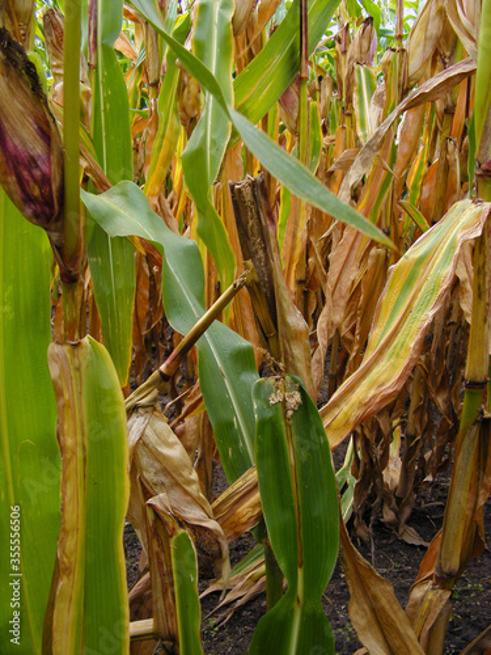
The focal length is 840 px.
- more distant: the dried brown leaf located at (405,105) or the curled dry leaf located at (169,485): dried brown leaf
